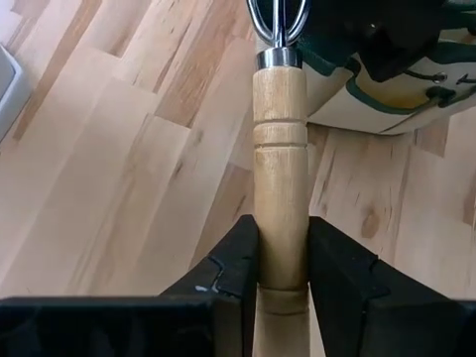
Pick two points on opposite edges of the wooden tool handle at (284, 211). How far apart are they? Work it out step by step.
Actual size ~ 1.6 cm
Opposite edges: (255, 212), (308, 211)
Apparent size = sqrt((308 - 255)**2 + (212 - 211)**2) = 53 px
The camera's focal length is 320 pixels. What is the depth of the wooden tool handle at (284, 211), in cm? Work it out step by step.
Depth = focal length * actual size / apparent size = 320 * 1.6 / 53 = 9.7 cm
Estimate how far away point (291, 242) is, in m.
0.094
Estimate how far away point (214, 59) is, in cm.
34.2
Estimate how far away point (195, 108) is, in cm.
32.3
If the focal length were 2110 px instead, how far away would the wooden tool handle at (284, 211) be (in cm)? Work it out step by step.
Depth = focal length * actual size / apparent size = 2110 * 1.6 / 53 = 63.7 cm
